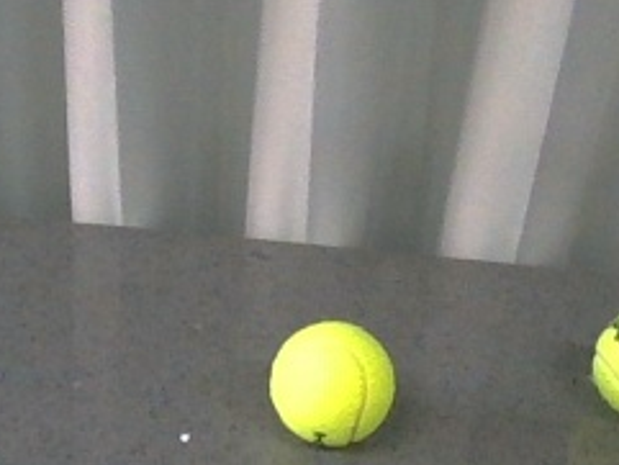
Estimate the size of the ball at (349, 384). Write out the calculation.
Actual size ≈ 6.5 cm
Opposite edges: (270, 384), (394, 384)
Size in pixels = 394 − 270 = 124 px
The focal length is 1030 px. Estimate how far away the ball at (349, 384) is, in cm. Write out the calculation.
Distance = focal length × actual size / size in pixels = 1030 × 6.5 / 124 = 54.0 cm
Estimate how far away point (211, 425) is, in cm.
56.8
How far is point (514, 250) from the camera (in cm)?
74.4
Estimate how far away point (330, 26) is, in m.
0.67
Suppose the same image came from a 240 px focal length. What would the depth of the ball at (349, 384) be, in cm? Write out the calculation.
Distance = focal length × actual size / size in pixels = 240 × 6.5 / 124 = 12.6 cm
